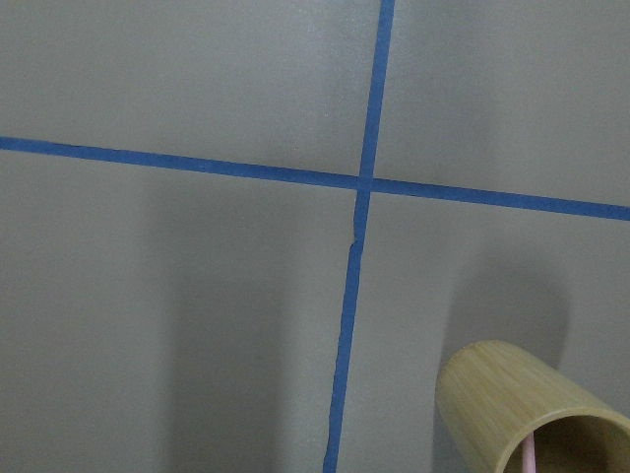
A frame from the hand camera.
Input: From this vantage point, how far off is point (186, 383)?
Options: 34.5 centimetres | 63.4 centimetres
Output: 34.5 centimetres
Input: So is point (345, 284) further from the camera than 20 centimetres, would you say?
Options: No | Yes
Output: Yes
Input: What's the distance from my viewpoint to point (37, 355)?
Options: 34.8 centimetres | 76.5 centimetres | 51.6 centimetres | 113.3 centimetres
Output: 34.8 centimetres
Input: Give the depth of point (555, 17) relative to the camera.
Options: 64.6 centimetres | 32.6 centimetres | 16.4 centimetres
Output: 32.6 centimetres
